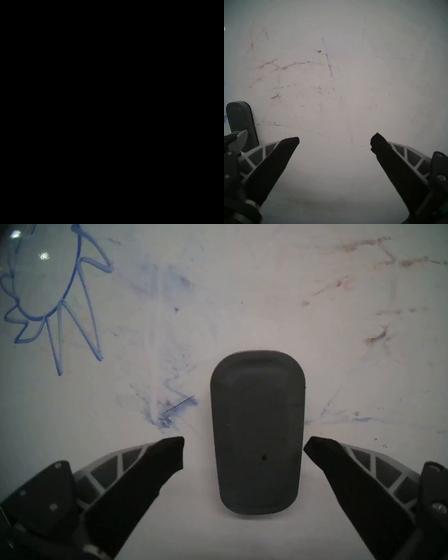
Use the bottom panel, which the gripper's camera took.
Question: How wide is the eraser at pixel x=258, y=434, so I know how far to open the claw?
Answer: 5.9 centimetres

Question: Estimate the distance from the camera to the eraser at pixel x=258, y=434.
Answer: 12.5 centimetres

